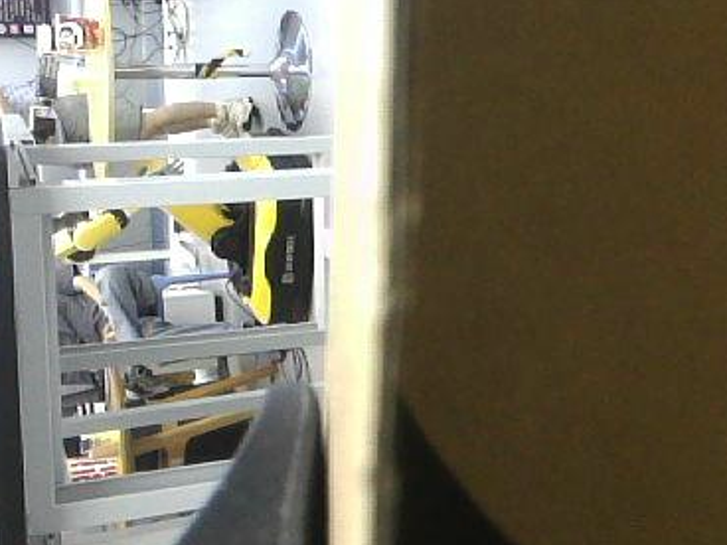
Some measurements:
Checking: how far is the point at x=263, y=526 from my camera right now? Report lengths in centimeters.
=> approx. 8.5 cm
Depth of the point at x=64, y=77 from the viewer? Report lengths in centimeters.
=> approx. 336.3 cm
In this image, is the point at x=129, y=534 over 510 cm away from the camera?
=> nope
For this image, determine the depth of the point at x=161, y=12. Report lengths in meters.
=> approx. 4.987 m
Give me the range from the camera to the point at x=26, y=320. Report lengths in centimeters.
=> approx. 172.8 cm
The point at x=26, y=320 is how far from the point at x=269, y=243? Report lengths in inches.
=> approx. 65.4 in
